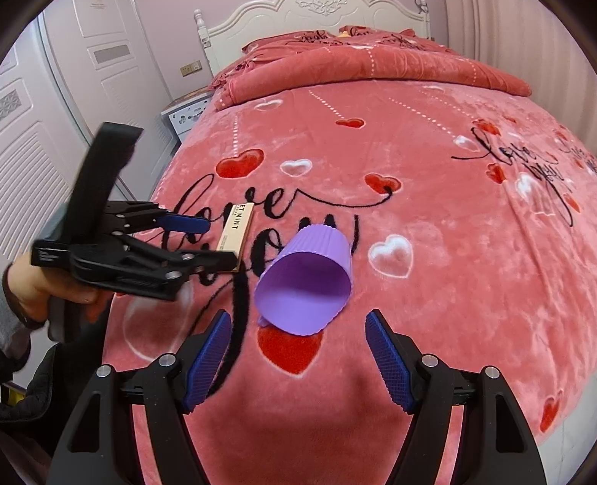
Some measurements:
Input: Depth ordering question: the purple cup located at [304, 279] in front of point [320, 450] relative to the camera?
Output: nope
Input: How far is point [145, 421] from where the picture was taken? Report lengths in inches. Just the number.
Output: 5
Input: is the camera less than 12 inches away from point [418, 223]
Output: yep
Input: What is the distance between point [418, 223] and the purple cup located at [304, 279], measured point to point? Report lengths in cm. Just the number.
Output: 14
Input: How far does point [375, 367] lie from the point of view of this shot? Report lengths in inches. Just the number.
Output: 6
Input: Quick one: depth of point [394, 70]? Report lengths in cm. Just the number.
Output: 62
